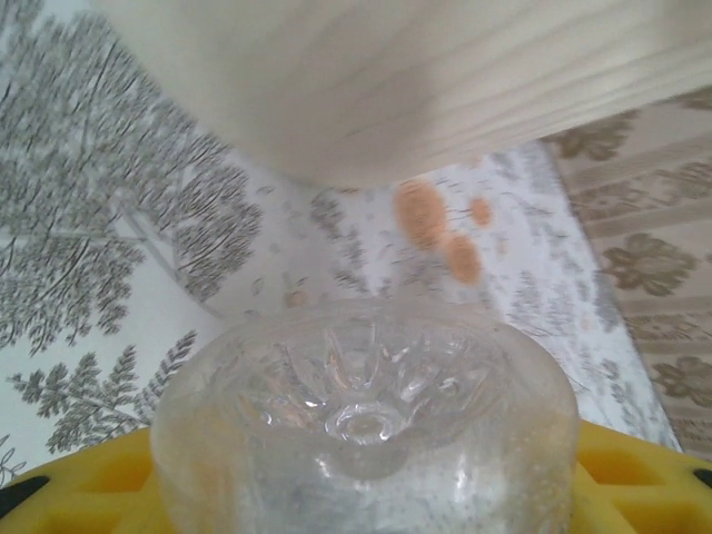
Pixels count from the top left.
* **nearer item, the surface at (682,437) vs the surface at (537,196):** the surface at (537,196)
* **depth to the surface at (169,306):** 6 inches
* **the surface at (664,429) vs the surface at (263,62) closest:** the surface at (263,62)
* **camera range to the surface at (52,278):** 5 inches
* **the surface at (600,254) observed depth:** 16 inches
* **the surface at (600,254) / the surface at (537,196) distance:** 5 inches
